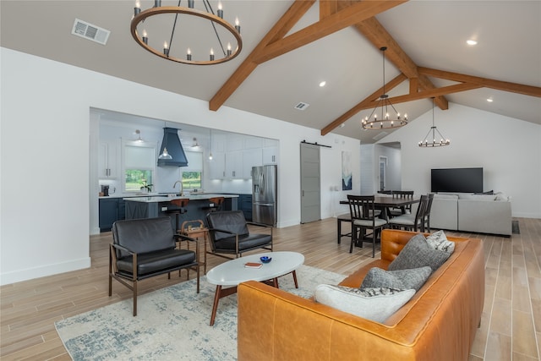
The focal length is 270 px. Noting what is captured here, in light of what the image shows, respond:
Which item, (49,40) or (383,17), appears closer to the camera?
(49,40)

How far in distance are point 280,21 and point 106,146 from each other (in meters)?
5.68

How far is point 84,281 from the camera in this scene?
331 cm

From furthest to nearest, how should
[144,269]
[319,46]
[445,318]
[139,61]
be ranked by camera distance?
1. [319,46]
2. [139,61]
3. [144,269]
4. [445,318]

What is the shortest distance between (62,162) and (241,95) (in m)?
3.25

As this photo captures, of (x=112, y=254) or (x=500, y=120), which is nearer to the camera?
(x=112, y=254)

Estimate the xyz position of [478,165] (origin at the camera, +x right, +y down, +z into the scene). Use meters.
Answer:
(6.86, -0.50, 8.99)

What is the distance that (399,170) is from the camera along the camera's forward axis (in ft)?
45.3

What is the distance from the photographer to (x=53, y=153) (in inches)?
141

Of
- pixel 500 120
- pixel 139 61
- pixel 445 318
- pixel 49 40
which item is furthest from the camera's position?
pixel 500 120

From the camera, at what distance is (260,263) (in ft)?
8.93

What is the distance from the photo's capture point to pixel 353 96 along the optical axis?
7145 millimetres

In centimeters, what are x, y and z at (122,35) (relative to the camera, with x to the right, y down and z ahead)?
(-192, -188, 353)

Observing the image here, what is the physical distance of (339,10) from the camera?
354 centimetres

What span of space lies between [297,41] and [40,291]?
14.5 feet

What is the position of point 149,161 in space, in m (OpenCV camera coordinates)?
(-3.64, -0.58, 8.17)

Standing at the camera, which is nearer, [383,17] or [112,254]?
[112,254]

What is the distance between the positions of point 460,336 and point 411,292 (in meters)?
0.41

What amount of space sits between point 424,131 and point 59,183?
10751 mm

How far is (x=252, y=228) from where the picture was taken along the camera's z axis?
6.95 metres

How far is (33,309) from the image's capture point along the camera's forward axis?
2621 millimetres

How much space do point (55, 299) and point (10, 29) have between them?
10.0 ft

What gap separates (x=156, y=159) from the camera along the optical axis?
826 cm
